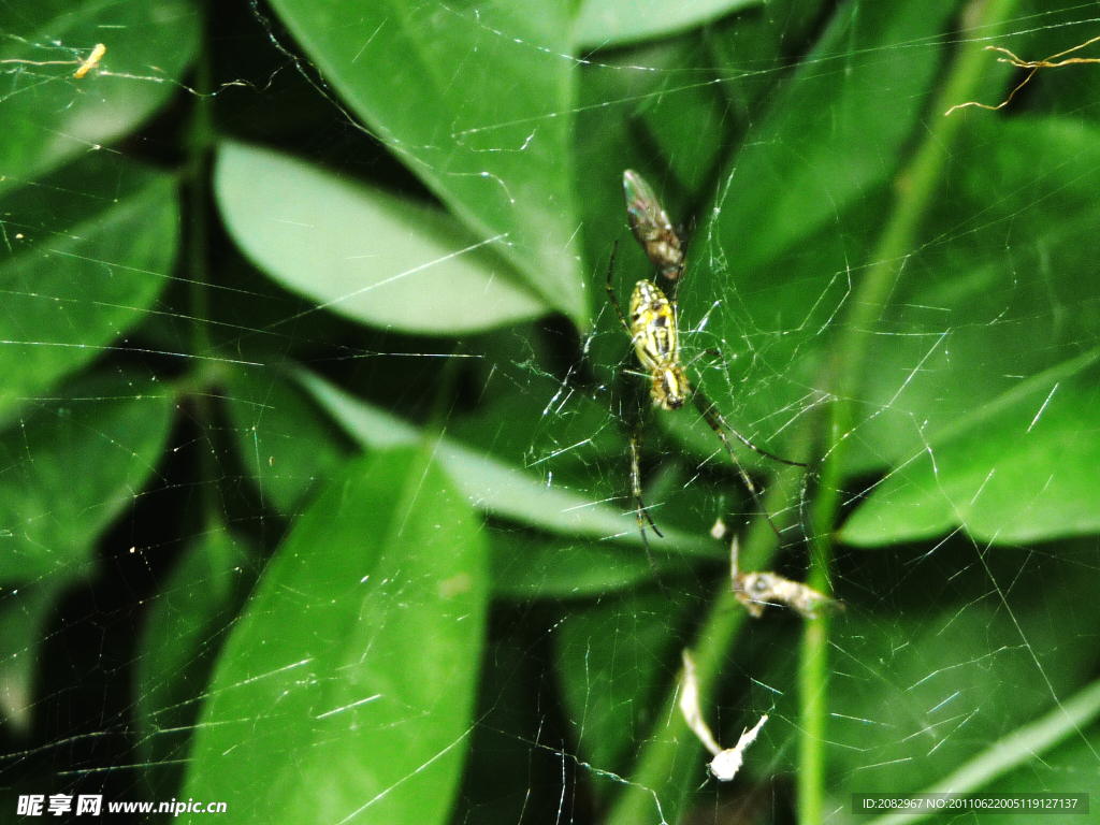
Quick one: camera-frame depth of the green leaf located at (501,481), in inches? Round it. 3 inches
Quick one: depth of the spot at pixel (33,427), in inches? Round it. 3 inches
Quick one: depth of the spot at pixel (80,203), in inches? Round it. 3 inches
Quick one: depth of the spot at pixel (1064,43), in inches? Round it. 3 inches
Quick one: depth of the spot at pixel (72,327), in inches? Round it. 3 inches
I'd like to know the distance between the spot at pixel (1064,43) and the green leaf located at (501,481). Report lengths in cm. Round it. 7 centimeters
